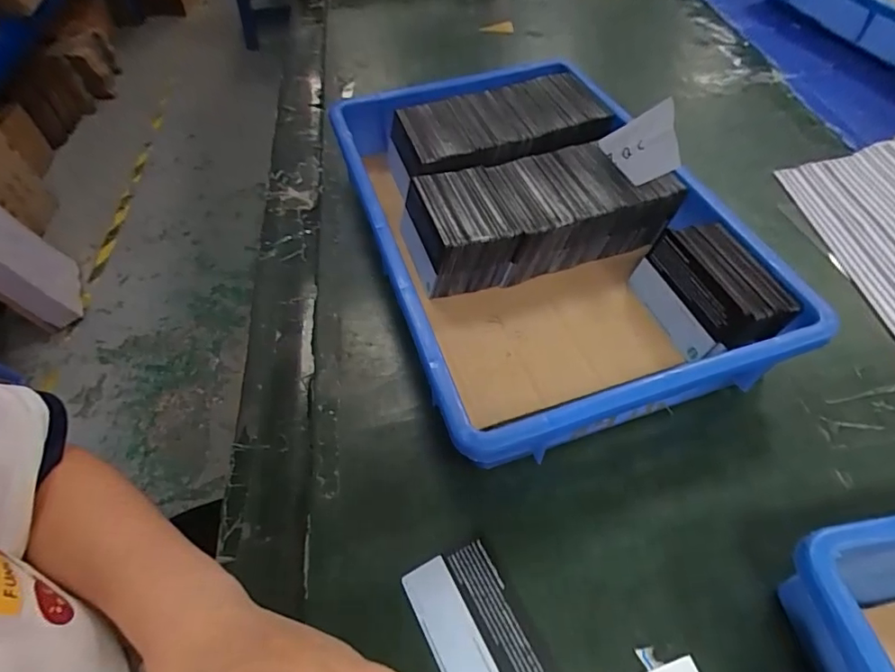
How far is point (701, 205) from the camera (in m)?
0.364
